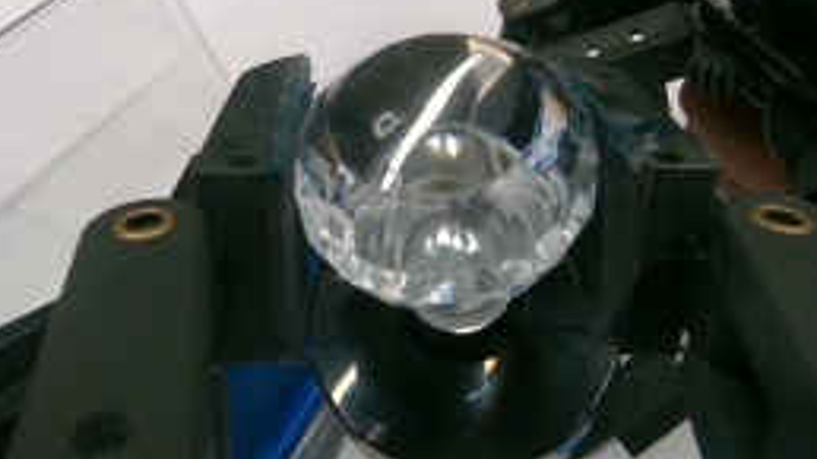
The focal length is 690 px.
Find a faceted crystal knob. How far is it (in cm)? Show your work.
Pixel: (444, 166)
Opposite edges: (341, 274), (547, 68)
Apparent size = √((547 - 341)² + (274 - 68)²) = 291 px
Actual size ≈ 3.9 cm
Distance = focal length · actual size / apparent size = 690 · 3.9 / 291 = 9.2 cm
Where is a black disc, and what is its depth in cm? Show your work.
Pixel: (463, 403)
Opposite edges: (318, 373), (613, 369)
Apparent size = √((613 - 318)² + (373 - 369)²) = 295 px
Actual size ≈ 4.2 cm
Distance = focal length · actual size / apparent size = 690 · 4.2 / 295 = 9.8 cm
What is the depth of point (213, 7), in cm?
36.1
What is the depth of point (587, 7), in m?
0.171
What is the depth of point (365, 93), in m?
0.092
